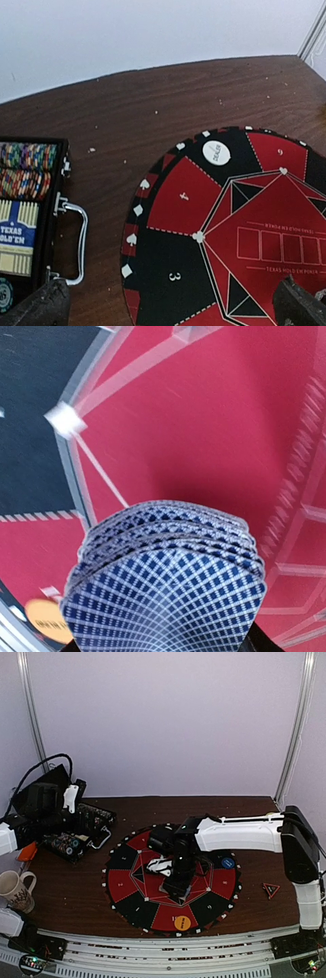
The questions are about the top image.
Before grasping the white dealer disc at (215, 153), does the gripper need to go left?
no
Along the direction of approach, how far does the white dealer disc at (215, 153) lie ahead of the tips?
323 mm
